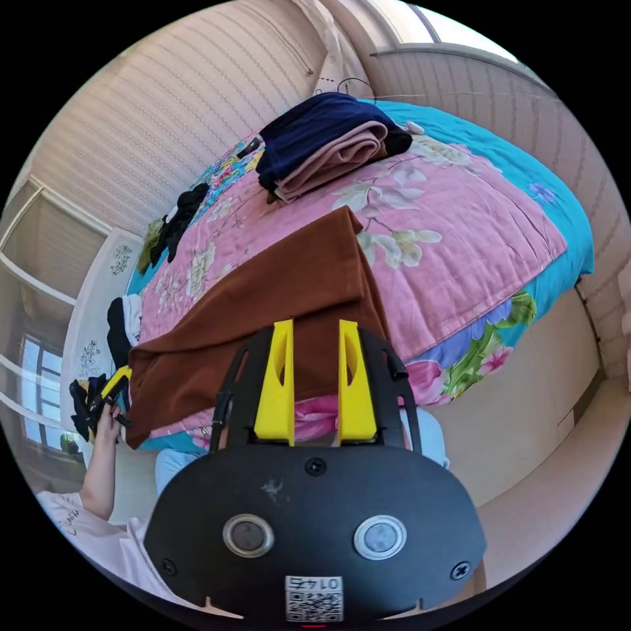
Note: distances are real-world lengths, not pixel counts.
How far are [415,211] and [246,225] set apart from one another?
0.362 metres

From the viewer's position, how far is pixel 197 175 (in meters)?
1.068

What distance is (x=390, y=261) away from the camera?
0.205 m

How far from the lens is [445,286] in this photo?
16.7 cm

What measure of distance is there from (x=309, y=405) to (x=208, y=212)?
75.3 centimetres

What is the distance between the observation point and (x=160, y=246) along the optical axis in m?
0.759

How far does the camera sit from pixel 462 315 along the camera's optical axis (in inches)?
6.22

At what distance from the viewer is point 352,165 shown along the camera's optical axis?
0.263 m

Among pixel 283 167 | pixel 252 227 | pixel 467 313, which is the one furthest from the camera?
pixel 252 227

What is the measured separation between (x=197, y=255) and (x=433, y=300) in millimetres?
606

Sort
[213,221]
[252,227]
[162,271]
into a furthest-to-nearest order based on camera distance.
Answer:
[162,271] → [213,221] → [252,227]

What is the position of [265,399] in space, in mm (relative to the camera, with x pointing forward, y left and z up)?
(70, 21, -31)

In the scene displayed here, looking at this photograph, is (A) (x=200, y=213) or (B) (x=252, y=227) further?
(A) (x=200, y=213)

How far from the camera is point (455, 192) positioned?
0.186 m

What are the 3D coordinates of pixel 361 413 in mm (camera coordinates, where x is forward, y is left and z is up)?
(64, -17, -35)

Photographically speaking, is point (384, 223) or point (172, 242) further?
point (172, 242)

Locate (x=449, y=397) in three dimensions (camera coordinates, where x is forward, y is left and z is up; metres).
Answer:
(0.196, -0.179, -0.100)

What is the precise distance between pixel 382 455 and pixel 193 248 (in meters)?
0.691

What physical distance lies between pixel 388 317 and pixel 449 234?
133 millimetres

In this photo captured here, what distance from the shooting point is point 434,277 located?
0.175 metres

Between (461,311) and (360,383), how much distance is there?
6.33 inches

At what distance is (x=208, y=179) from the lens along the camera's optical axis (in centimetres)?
86.1

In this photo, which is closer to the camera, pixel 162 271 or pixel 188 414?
pixel 188 414
